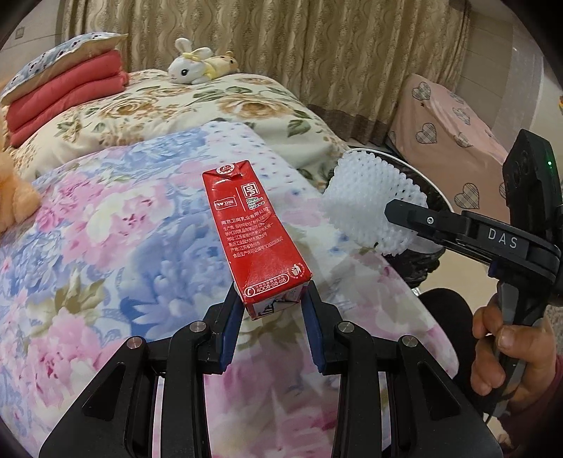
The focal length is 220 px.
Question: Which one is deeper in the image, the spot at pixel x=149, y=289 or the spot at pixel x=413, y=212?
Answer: the spot at pixel x=149, y=289

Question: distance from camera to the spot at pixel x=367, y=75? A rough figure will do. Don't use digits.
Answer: one hundred twenty-six centimetres

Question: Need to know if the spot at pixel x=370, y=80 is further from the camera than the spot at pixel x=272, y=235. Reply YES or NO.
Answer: YES

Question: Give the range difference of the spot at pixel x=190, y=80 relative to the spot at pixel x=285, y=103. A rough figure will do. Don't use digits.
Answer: ten centimetres

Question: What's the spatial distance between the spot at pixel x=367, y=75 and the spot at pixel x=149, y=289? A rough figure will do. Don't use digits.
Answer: one hundred ninety centimetres

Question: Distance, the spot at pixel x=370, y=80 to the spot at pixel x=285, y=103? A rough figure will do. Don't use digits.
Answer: one hundred forty centimetres

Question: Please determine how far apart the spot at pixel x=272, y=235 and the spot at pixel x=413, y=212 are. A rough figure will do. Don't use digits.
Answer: eleven centimetres

